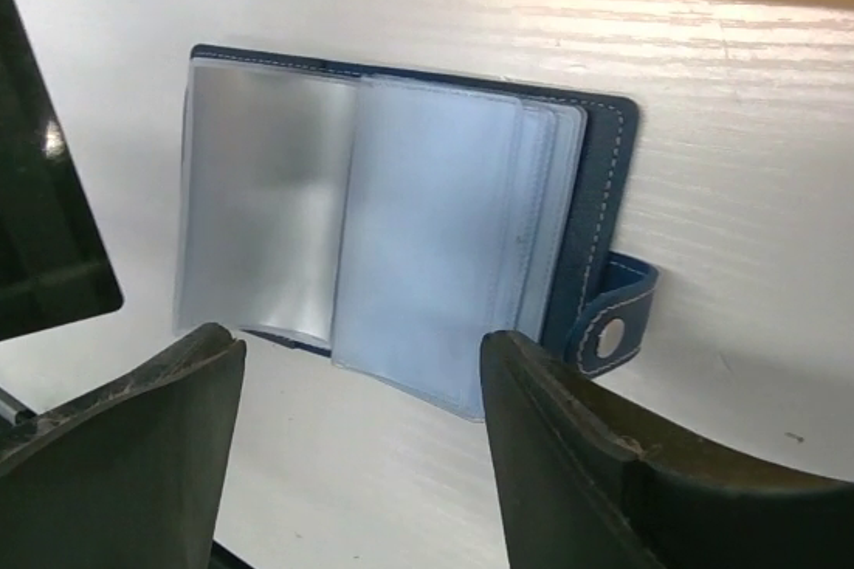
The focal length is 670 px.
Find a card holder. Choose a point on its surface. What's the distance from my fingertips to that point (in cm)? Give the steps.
Where the fingertips would meet: pixel (358, 344), depth ≈ 14.9 cm
Card holder: pixel (405, 194), depth ≈ 20.9 cm
Forward = object depth - fingertip depth = 20.9 - 14.9 = 6.0 cm
Right of the fingertips ≈ 1.4 cm
Down from the fingertips ≈ -3.9 cm
Distance = sqrt(forward^2 + right^2 + down^2) = sqrt(6.0^2 + 1.4^2 + (-3.9)^2) = 7.3 cm
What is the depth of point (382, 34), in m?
0.21
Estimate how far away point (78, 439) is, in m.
0.08
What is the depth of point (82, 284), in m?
0.16
